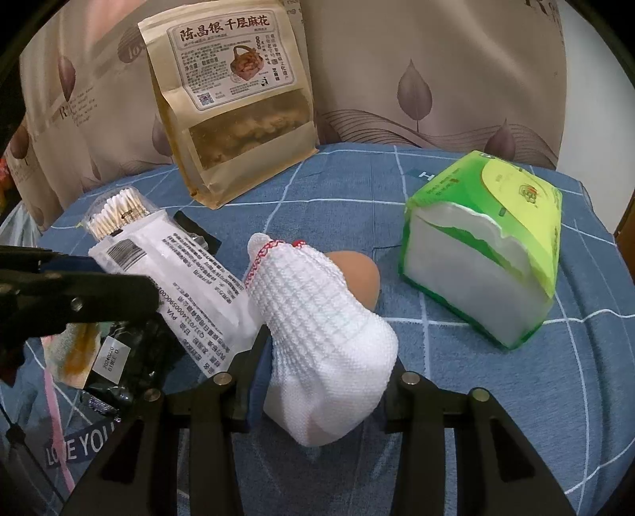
distance from the surface at (x=170, y=232) to the surface at (x=375, y=394) is roughly 0.141 meters
Looking through the camera, the surface at (x=170, y=232) is about 0.131 meters away.
Seen from the camera, the surface at (x=157, y=166) lies at a depth of 0.395 meters.
The distance from the camera to the surface at (x=378, y=392) comes out to 0.075 meters.
The surface at (x=226, y=282) is at a depth of 0.124 meters.
Measured from the camera, the surface at (x=193, y=400) is 0.064 meters away.
The camera is separated from the surface at (x=375, y=394) by 0.075 meters.
Taking depth into account, the surface at (x=226, y=282) and the surface at (x=256, y=379) are 0.061 meters apart.
